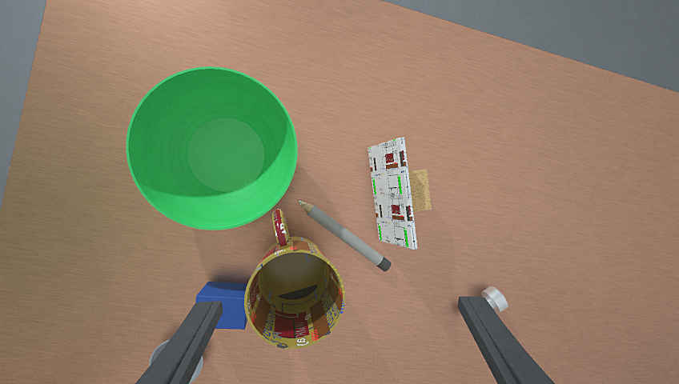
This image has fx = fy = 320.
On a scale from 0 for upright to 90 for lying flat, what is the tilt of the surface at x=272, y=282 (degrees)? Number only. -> 90
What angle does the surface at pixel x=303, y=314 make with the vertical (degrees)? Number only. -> 3
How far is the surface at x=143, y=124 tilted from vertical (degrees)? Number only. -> 17
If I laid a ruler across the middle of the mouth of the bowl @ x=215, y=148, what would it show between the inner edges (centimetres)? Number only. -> 15.0
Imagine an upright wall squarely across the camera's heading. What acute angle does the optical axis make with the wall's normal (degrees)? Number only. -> 81
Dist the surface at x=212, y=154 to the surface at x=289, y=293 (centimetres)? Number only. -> 18.1
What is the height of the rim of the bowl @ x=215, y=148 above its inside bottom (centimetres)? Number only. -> 5.9
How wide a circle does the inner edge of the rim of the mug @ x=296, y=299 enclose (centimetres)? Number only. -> 8.1
